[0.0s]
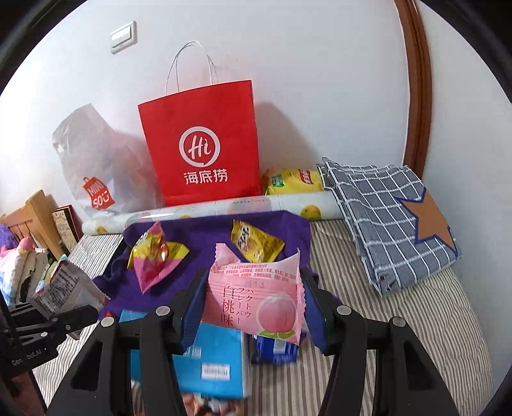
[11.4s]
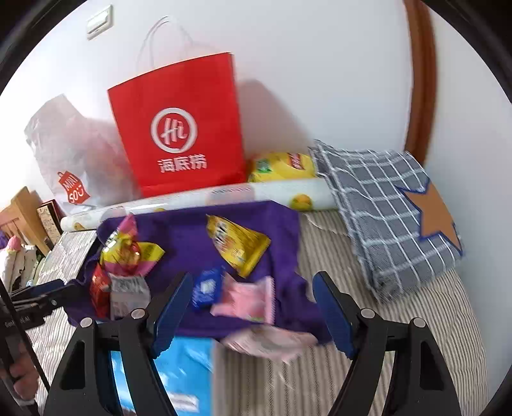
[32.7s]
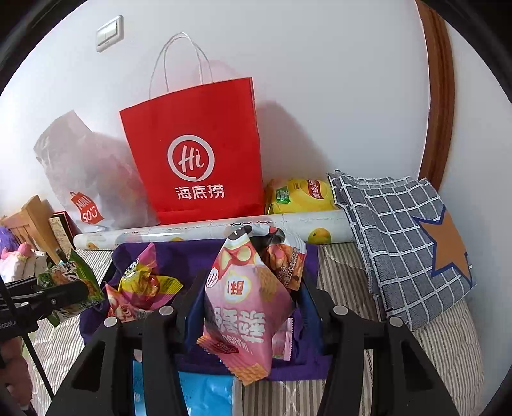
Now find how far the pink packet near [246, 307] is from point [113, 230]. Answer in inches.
16.2in
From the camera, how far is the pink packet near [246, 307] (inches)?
3.0in
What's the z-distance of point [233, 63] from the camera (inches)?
11.7in
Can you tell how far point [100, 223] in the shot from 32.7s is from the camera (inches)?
13.7in
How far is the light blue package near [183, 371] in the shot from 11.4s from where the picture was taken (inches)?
4.7in
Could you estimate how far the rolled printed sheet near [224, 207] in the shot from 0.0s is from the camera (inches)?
14.7in
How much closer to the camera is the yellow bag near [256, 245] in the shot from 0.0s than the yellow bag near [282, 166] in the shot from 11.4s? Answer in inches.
3.5in
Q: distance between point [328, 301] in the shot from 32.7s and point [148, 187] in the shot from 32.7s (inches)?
14.5in
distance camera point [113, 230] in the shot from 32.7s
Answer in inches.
13.9in
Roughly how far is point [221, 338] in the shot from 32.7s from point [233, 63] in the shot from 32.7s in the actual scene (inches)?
17.0in
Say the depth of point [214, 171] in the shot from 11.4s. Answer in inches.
13.5in
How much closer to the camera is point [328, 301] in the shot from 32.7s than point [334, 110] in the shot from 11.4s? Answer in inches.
11.7in
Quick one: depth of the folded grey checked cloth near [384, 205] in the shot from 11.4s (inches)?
11.2in
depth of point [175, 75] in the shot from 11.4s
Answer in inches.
8.7in
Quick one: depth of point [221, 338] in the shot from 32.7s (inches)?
3.3in
